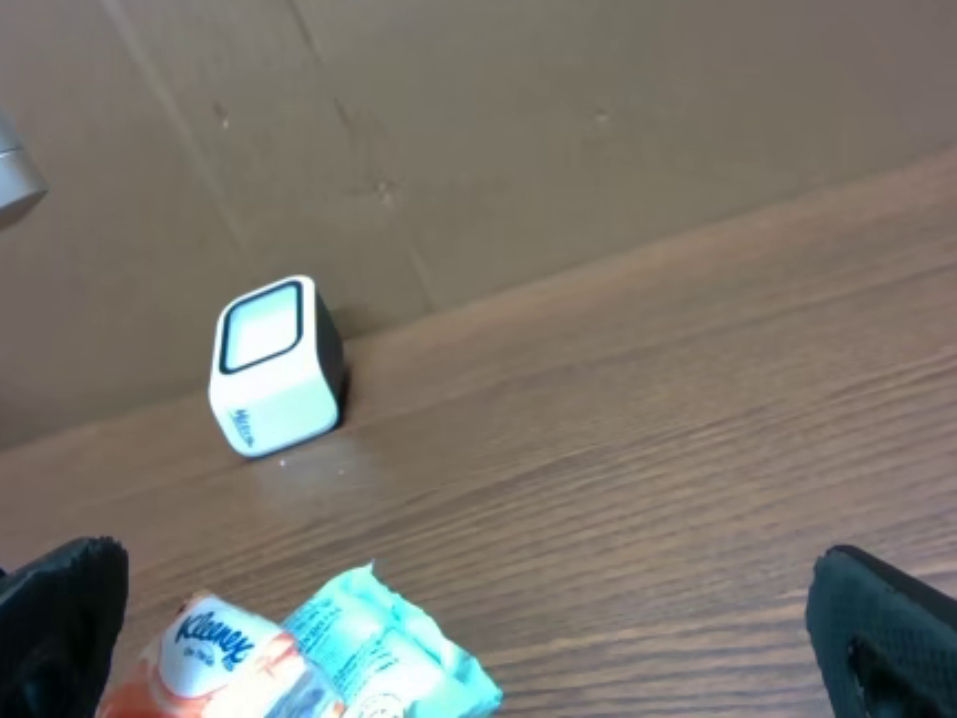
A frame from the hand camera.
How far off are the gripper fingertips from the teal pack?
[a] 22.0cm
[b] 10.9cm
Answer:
b
